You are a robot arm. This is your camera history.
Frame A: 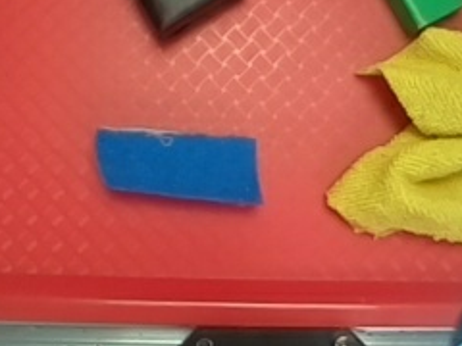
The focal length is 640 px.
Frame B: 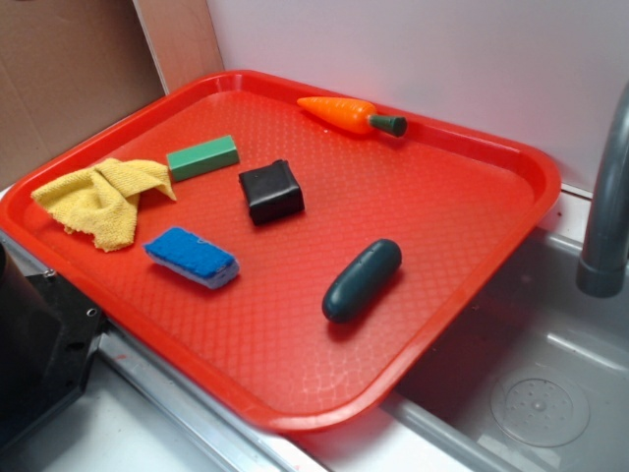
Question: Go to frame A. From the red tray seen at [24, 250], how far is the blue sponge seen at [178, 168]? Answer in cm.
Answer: 8.0 cm

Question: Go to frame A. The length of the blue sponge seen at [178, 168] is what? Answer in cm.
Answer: 7.1 cm

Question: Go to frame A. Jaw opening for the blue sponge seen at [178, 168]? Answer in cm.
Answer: 2.8 cm

